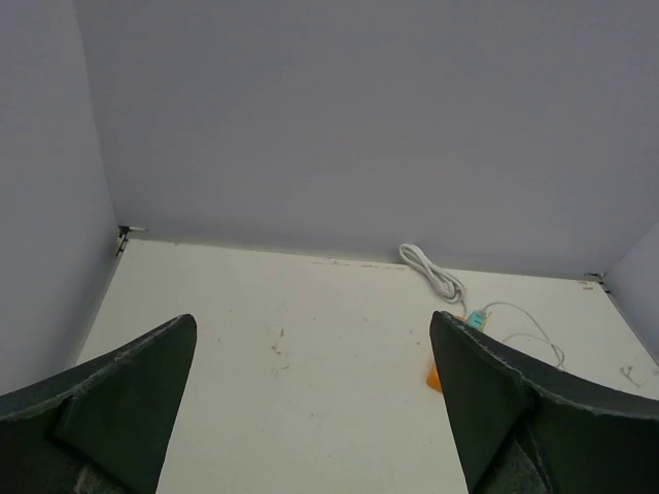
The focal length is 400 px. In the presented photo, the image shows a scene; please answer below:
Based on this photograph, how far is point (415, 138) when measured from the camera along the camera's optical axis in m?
0.732

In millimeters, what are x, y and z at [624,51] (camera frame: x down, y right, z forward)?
(-324, 471, 648)

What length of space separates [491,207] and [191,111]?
625 millimetres

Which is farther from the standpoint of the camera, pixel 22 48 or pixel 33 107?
pixel 33 107

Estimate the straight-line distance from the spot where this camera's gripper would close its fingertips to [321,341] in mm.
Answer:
582

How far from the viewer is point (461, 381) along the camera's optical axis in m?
0.114

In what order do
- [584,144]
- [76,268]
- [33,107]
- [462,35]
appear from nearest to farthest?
[33,107], [462,35], [76,268], [584,144]

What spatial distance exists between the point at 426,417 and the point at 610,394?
63.3 centimetres

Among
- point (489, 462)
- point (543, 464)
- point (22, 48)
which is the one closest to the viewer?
point (543, 464)

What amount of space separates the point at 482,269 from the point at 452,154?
351 mm

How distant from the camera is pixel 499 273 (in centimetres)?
99.3

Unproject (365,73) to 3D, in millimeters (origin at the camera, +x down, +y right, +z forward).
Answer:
(-285, 46, 643)

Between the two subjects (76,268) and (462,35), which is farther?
(76,268)

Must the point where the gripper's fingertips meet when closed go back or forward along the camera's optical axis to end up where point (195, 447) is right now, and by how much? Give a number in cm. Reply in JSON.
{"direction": "forward", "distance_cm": 40.0}

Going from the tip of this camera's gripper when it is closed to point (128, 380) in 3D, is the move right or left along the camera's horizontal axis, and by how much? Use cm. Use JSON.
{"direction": "left", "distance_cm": 4.2}

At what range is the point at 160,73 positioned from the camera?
622 mm

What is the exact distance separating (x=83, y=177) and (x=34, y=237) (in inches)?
6.25

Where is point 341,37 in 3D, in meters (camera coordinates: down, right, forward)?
(-0.322, 0.008, 0.603)

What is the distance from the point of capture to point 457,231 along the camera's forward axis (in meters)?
0.902

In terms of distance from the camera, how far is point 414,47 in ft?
2.035

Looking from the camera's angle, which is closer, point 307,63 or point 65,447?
point 65,447

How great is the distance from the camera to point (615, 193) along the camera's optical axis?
0.860 metres

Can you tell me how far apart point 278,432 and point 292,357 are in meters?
0.128

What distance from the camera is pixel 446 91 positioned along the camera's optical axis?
2.207 feet

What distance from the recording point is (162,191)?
2.547 ft

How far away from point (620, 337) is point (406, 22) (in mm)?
794

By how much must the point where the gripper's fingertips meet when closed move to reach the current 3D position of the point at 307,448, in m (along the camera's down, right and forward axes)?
(0.262, -0.034, 0.430)
